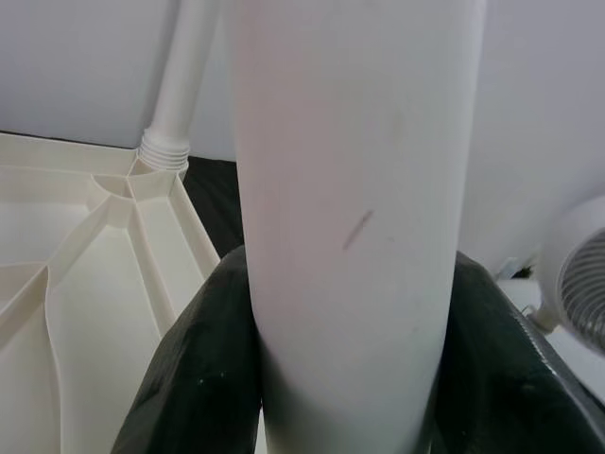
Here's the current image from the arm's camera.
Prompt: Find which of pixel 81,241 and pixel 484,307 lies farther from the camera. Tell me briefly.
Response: That's pixel 81,241.

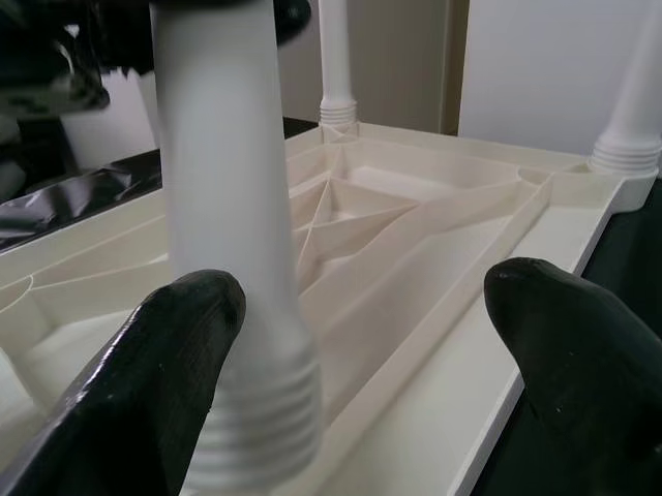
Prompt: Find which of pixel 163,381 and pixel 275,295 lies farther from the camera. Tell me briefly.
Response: That's pixel 275,295.

